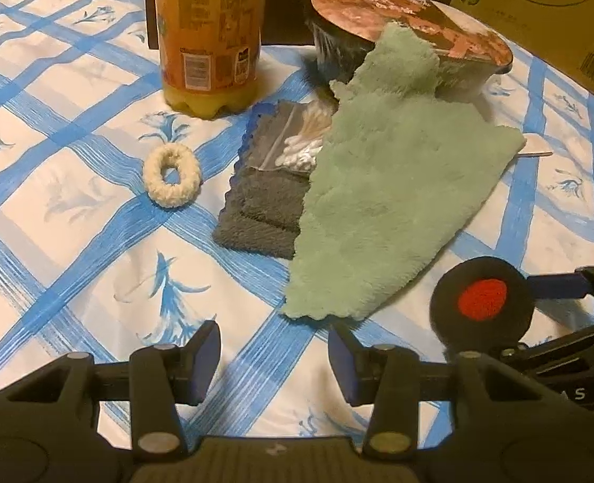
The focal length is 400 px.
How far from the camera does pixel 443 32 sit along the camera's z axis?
305mm

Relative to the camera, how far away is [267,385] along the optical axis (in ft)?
0.662

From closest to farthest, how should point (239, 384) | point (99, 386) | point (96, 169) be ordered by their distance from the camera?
point (99, 386) < point (239, 384) < point (96, 169)

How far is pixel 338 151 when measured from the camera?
242mm

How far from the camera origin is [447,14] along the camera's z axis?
13.49 inches

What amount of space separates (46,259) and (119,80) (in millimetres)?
196

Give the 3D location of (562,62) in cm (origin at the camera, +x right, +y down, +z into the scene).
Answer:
(46.8, -30.5, 52.1)

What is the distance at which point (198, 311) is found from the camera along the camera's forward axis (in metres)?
0.218

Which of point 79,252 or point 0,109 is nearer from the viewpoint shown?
point 79,252

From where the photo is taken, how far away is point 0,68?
0.313 metres

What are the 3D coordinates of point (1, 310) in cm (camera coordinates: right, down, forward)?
(-17.9, 4.3, 18.9)

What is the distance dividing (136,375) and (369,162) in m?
0.206

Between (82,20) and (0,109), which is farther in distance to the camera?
(82,20)

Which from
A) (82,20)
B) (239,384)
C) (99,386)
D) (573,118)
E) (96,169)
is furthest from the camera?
(573,118)

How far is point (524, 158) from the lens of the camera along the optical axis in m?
0.362

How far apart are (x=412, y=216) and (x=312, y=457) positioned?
0.205m

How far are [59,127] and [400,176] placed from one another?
0.895 ft

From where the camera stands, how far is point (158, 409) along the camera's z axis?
0.069 meters

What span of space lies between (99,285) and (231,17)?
20.0 cm

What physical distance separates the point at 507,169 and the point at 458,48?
0.129 meters

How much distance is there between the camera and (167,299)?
218 millimetres

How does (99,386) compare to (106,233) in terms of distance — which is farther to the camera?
(106,233)

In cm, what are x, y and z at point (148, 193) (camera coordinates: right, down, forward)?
(-9.8, -3.2, 24.8)
